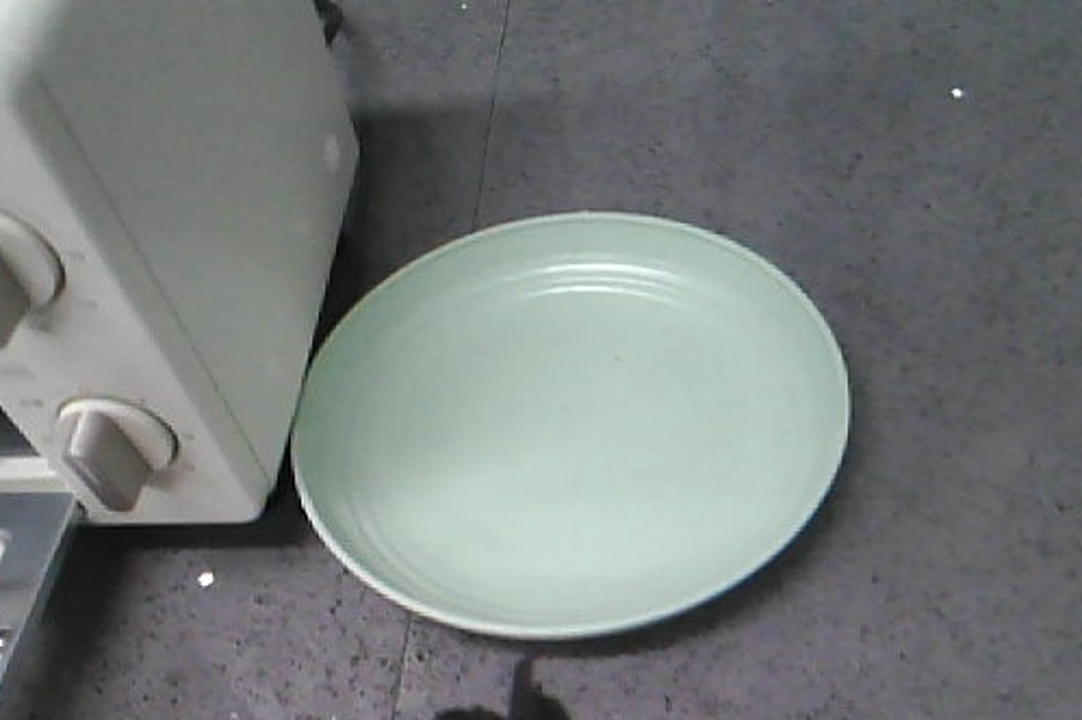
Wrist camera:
Is the width of the plate above 300 mm?
Answer: no
